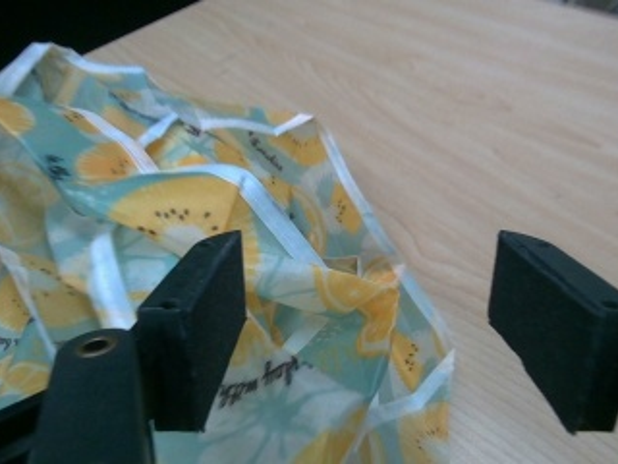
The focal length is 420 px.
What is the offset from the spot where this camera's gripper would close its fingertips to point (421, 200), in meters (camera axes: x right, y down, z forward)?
(0.062, -0.028, 0.170)

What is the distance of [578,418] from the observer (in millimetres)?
70

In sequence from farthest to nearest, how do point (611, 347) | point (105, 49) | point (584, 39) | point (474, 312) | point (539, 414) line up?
1. point (105, 49)
2. point (584, 39)
3. point (474, 312)
4. point (539, 414)
5. point (611, 347)

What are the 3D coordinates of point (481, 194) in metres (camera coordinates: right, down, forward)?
(0.117, -0.026, 0.278)

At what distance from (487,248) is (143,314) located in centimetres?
22.7

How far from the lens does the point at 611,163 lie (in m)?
0.278

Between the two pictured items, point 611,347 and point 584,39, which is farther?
point 584,39

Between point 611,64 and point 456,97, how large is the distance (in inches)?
5.55

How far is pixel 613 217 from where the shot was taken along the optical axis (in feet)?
0.821

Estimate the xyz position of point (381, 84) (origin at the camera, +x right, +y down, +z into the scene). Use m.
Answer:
(0.066, -0.133, 0.374)

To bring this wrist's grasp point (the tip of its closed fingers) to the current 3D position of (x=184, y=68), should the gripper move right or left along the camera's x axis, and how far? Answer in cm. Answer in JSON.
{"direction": "left", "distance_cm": 14.3}

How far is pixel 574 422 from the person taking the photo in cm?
7.0

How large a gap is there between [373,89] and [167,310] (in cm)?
34.1

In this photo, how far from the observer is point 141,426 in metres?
0.051

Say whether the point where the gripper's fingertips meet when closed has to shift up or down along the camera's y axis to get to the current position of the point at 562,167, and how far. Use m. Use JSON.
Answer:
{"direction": "up", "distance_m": 0.052}

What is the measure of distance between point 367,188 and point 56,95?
191mm

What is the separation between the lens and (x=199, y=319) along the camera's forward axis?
0.075 metres

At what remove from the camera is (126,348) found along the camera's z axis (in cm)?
6.5

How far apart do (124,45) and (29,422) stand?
20.48 inches

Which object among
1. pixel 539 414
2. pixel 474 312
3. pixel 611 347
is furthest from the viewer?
pixel 474 312

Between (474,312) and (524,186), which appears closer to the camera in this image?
(474,312)

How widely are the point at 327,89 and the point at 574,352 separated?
1.133 ft

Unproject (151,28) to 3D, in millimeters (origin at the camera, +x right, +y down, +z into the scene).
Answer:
(-188, -246, 514)

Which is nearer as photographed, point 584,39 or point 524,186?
point 524,186

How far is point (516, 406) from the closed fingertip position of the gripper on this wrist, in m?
0.140

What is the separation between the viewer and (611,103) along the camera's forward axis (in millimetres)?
315

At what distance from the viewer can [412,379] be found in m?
0.204
